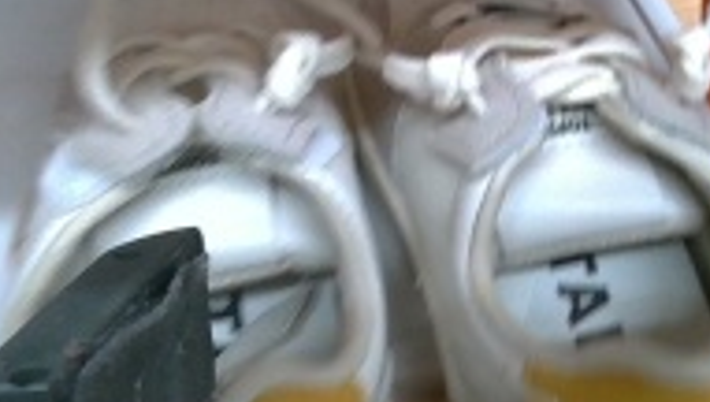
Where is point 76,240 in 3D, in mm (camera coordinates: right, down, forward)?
(-40, 6, 120)

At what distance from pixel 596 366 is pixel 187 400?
2.48 inches

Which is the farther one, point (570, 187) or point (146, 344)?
point (570, 187)

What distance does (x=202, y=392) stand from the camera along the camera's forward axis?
9.4 cm

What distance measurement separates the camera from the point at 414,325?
19.1 cm

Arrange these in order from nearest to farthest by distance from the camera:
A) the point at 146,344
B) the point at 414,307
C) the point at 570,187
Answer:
the point at 146,344 < the point at 570,187 < the point at 414,307

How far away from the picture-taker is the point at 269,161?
0.14 metres

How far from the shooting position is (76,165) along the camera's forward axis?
0.440ft

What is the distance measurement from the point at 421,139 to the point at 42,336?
0.09 metres

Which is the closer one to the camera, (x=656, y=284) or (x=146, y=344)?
(x=146, y=344)

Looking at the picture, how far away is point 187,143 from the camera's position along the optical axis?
0.14 m

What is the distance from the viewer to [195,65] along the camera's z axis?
0.15 m

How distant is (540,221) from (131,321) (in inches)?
3.53

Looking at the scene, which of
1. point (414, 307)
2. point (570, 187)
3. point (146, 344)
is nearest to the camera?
point (146, 344)

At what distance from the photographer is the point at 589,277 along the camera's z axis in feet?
0.51

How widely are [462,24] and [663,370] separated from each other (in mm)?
84

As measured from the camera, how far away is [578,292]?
0.15m

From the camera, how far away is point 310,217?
142mm

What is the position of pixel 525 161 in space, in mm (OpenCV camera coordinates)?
(32, -7, 148)

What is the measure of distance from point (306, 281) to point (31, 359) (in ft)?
0.24

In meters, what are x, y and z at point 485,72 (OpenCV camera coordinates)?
(0.025, -0.024, 0.152)

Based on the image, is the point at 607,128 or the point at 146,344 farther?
the point at 607,128
